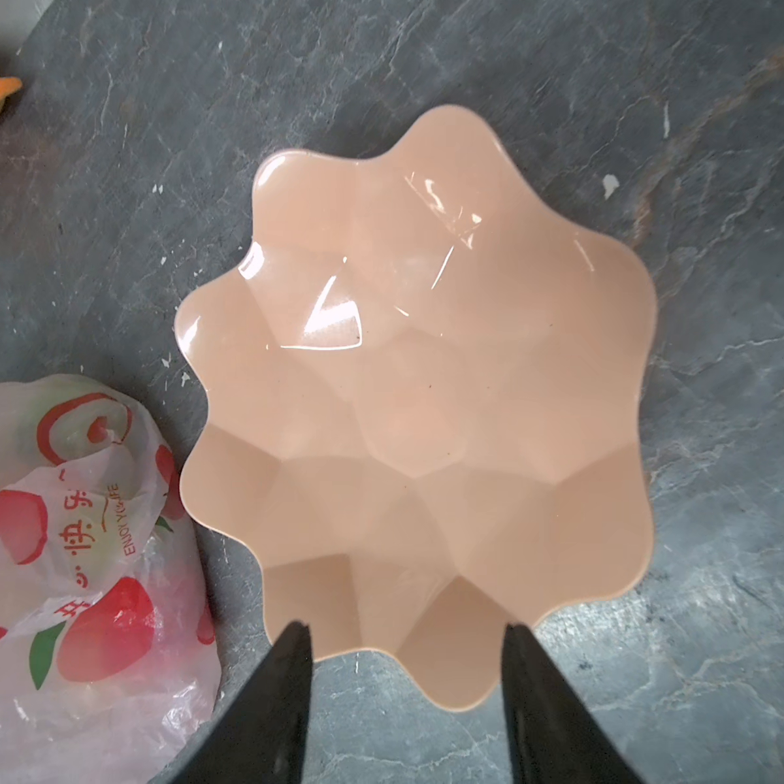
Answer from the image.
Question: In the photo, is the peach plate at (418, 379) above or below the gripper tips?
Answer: Above.

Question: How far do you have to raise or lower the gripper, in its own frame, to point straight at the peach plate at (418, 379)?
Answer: Down 2.1 cm.

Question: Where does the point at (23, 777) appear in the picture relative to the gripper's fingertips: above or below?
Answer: Below.

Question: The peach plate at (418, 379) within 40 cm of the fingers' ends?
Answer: Yes.

